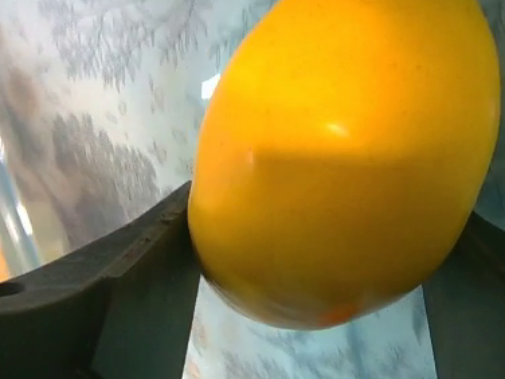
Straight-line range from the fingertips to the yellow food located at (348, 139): 6.6 cm.
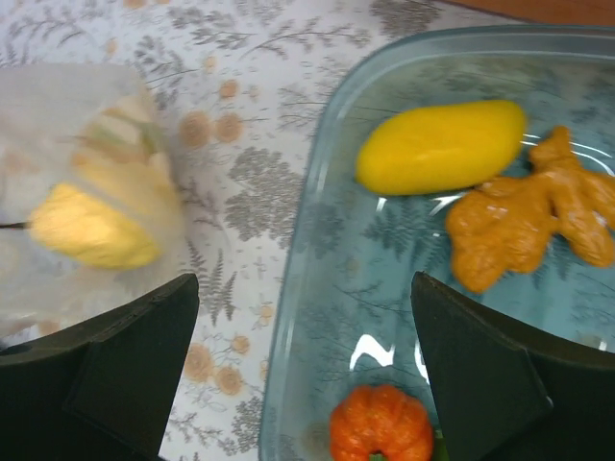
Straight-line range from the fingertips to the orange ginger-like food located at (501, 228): 17.5 cm.
